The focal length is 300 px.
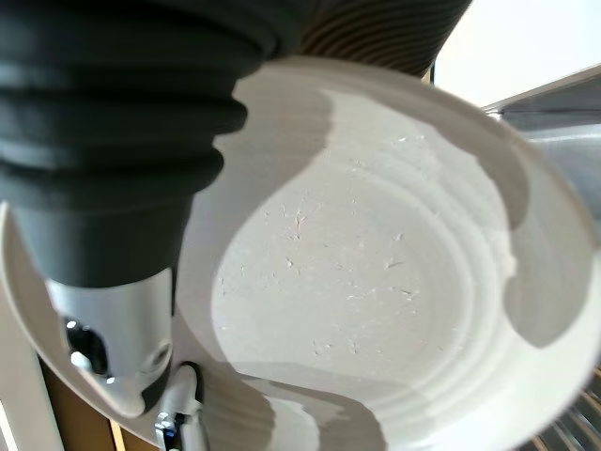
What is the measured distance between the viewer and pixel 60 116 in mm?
46

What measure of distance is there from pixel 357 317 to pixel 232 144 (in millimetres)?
100

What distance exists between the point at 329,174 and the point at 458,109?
4.7 centimetres

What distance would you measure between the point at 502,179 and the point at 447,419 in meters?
0.125

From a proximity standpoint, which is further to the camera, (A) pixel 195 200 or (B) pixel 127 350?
(A) pixel 195 200

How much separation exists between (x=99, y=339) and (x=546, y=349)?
0.489ft

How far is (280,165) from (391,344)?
103 mm

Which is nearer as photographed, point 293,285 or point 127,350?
point 127,350

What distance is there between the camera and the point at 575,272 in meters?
0.101

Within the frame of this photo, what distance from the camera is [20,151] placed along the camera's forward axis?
0.050 m

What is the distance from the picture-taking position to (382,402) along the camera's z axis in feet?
0.531

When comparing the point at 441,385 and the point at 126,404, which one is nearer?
the point at 126,404

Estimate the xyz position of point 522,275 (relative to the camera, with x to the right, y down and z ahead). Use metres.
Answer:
(0.090, 0.014, 0.113)

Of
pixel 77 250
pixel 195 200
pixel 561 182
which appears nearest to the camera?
pixel 77 250

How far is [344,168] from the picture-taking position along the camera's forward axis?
110mm

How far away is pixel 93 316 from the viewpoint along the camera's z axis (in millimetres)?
73

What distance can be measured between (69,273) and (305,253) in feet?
0.278

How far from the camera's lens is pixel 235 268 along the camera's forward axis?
146 millimetres

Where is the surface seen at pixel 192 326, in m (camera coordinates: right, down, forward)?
(-0.050, 0.046, 0.158)

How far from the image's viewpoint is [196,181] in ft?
0.225

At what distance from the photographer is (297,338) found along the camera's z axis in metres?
0.155

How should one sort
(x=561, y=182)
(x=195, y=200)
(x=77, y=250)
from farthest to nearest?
(x=195, y=200) > (x=561, y=182) > (x=77, y=250)

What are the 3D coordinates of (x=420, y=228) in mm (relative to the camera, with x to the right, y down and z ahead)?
(50, -4, 111)
